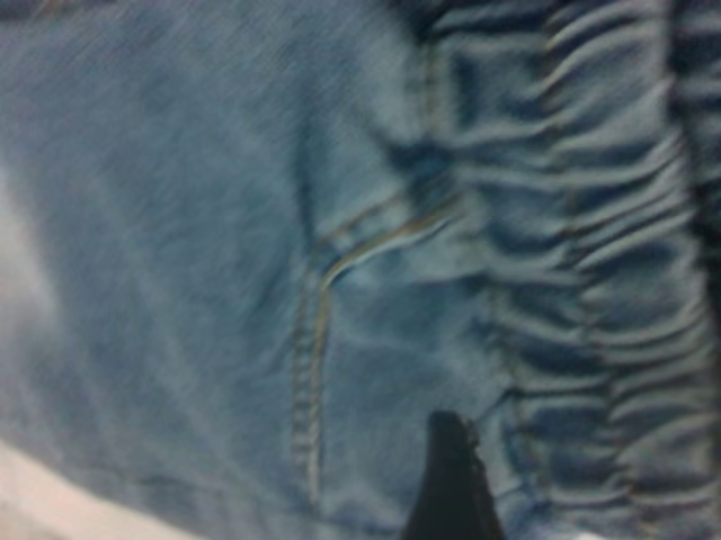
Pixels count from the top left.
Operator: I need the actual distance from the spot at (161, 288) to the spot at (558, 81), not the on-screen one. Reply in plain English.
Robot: Between the spot at (161, 288) and the spot at (558, 81), the distance is 0.153 m.
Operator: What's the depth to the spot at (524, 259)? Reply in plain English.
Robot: The picture puts the spot at (524, 259) at a depth of 0.124 m.
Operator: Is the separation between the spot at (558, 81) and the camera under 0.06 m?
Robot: no
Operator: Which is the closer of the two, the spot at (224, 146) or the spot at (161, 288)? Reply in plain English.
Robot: Comparing how far the spot at (224, 146) and the spot at (161, 288) are from the camera, the nearer is the spot at (224, 146).
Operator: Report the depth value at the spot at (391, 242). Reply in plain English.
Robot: The spot at (391, 242) lies at roughly 0.145 m from the camera.
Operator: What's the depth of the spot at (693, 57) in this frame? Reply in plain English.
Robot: The depth of the spot at (693, 57) is 0.101 m.
